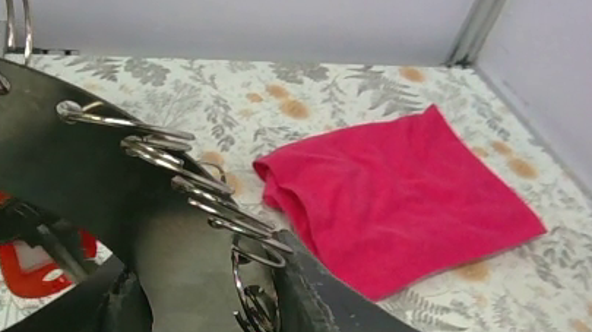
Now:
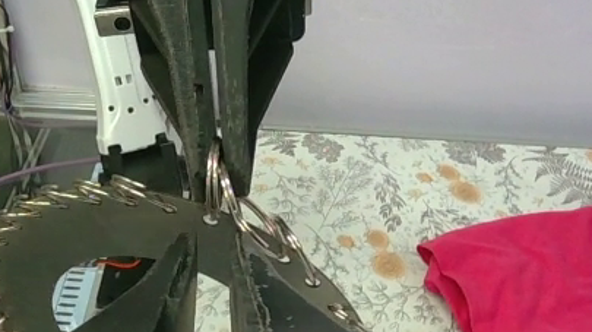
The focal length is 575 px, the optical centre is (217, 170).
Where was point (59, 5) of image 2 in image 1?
out of view
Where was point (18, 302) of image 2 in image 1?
moved
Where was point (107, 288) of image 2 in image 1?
out of view
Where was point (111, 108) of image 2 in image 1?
out of view
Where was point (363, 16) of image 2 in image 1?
out of view
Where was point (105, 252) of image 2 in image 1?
moved
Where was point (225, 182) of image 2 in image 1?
moved
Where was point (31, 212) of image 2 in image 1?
moved
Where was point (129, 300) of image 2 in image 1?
on the gripper
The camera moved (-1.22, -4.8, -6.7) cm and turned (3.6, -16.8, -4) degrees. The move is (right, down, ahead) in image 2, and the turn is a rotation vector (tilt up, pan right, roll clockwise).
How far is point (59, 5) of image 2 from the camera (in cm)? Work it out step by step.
In image 1: out of view, so can't triangulate
Depth ≈ 80.4 cm
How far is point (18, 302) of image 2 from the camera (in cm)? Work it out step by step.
In image 1: it moved, so can't triangulate
Depth ≈ 17.7 cm
